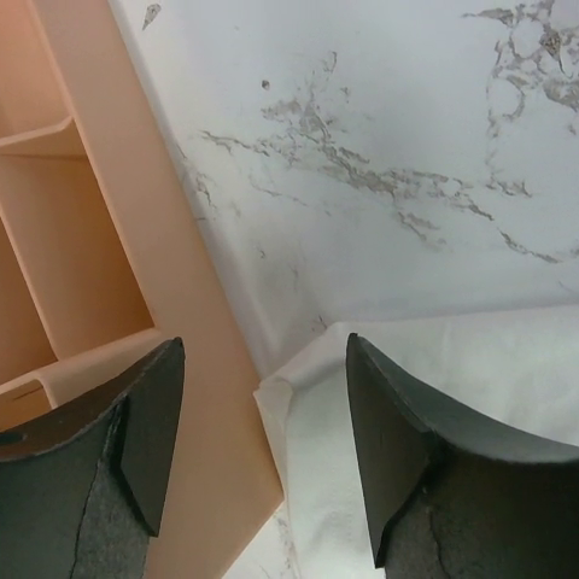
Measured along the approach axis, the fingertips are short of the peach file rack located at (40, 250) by 3.6 centimeters.
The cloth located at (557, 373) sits 9.1 centimeters from the gripper's fingertips.
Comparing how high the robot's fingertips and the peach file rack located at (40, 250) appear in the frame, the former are lower.
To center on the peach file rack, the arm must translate left.
